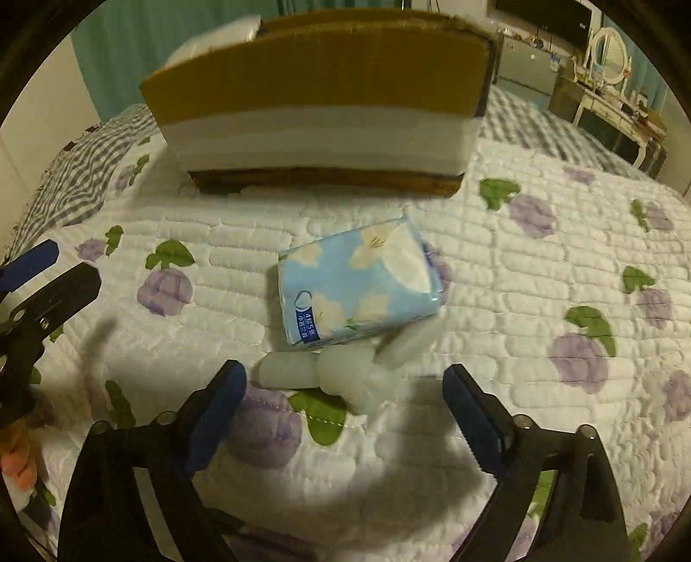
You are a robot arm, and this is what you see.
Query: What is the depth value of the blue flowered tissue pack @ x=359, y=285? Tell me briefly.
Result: 115 mm from the camera.
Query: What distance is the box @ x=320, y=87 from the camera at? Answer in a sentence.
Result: I'd say 99 mm.
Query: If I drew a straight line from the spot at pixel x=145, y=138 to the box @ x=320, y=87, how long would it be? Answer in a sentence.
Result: My estimate is 304 mm.
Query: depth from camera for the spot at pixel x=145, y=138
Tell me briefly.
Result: 234 mm.
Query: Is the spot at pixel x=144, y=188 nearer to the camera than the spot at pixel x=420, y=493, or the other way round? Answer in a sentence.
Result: Pretty sure it's the spot at pixel x=420, y=493.
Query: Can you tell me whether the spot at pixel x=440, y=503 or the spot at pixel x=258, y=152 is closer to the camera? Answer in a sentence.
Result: The spot at pixel x=440, y=503 is the nearer one.
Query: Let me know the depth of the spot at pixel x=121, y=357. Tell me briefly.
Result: About 116 mm from the camera.
